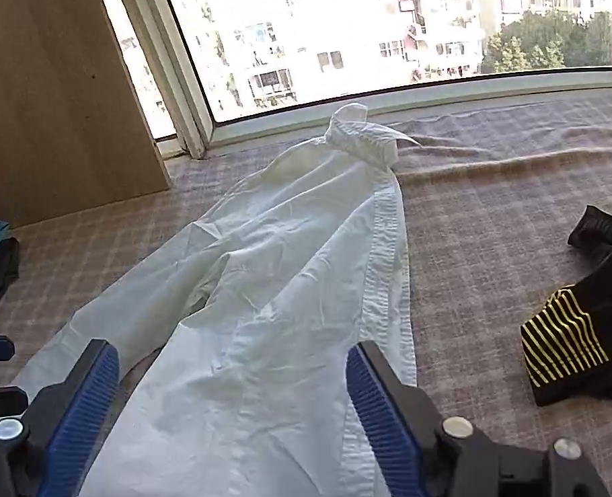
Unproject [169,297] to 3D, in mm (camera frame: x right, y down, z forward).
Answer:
(-116, 43, 339)

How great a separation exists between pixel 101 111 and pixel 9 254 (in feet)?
0.793

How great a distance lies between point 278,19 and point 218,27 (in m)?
0.091

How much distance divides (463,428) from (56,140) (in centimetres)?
60.4

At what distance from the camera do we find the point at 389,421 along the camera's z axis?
8.9cm

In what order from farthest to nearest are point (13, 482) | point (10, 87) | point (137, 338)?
point (10, 87) → point (137, 338) → point (13, 482)

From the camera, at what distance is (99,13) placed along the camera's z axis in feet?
1.283

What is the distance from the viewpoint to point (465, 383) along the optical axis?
24.4 centimetres

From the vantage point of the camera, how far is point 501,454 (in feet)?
0.238

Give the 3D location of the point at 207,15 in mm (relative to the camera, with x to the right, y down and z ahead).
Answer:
(-133, -346, 532)

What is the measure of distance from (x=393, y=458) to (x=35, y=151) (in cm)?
62.0

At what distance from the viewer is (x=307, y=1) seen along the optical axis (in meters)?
0.540

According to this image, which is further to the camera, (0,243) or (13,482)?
(0,243)

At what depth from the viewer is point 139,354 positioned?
0.325m

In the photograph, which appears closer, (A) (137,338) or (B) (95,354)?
(B) (95,354)

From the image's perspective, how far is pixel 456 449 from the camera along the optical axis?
73mm

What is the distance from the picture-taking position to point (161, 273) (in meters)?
0.355

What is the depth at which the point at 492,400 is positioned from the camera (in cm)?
23.3

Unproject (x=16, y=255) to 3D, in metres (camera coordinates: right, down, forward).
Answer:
(-0.402, 0.012, 0.479)

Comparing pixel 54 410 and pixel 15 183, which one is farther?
pixel 15 183

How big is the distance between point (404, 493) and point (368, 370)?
1.48 inches

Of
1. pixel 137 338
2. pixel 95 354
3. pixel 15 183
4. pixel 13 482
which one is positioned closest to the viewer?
pixel 13 482

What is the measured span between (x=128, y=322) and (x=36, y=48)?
1.214 ft
